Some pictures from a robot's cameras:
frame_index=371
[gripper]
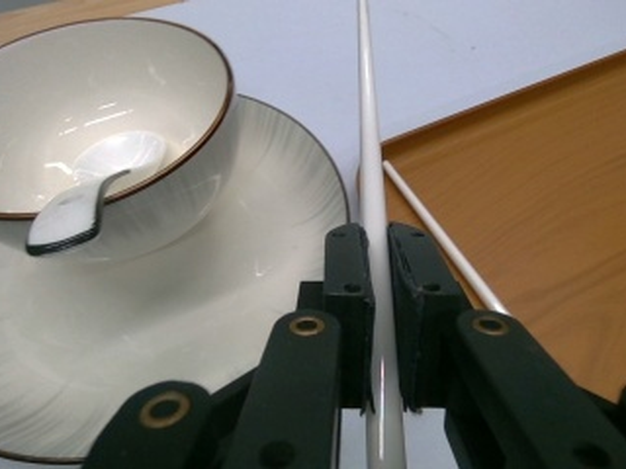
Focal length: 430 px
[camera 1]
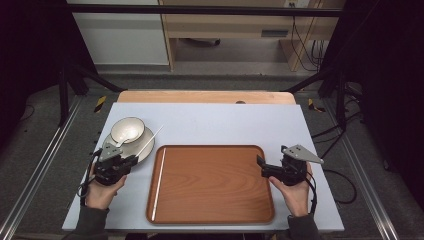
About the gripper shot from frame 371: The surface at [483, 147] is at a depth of 9.3 inches.
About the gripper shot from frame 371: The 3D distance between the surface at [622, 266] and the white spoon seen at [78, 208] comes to 8.7 inches.
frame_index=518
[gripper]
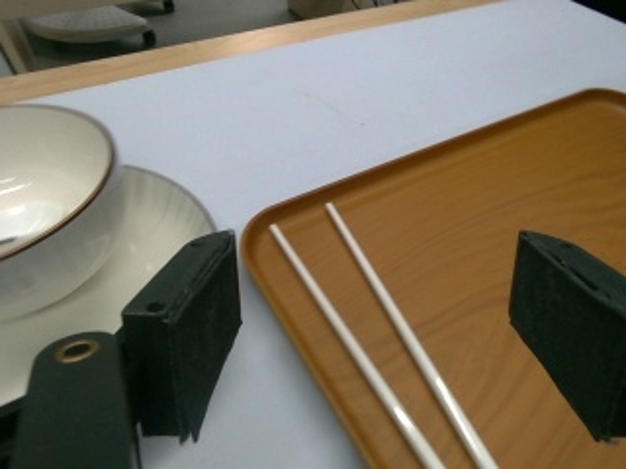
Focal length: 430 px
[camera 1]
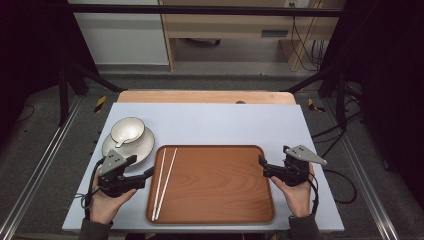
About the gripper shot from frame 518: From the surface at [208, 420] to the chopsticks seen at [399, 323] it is 4.0 inches.
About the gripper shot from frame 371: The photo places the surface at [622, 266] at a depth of 7.5 inches.
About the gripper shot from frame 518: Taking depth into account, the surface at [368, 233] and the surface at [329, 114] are 5.5 inches apart.
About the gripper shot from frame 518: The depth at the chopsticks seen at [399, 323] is 8.5 inches.
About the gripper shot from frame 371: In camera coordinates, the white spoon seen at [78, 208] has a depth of 4.5 inches.
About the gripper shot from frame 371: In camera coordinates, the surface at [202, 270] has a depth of 7.6 inches.
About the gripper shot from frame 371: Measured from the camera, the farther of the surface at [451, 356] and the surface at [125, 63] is the surface at [125, 63].
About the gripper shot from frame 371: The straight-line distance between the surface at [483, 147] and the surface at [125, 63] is 7.4 inches.
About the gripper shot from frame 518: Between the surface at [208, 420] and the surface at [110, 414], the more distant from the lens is the surface at [208, 420].
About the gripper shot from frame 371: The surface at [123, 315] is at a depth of 7.2 inches.
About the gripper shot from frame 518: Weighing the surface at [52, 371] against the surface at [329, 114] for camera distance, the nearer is the surface at [52, 371].
